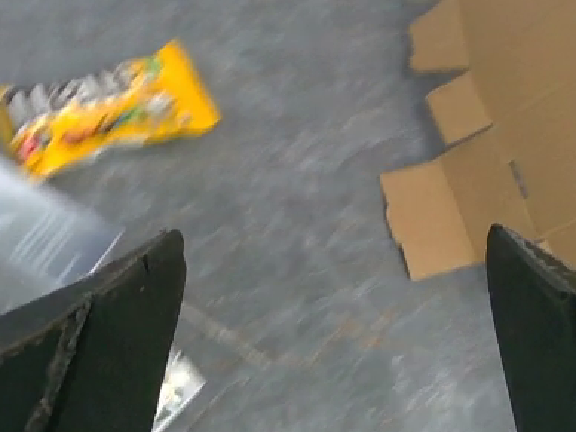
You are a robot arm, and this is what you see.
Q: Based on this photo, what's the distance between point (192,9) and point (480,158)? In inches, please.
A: ~10 in.
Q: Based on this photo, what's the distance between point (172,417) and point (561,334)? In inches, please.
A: ~11 in.
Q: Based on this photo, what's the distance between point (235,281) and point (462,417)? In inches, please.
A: ~7 in.
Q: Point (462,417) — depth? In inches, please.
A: ~16 in.
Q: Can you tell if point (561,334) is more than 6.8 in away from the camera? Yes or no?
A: No.
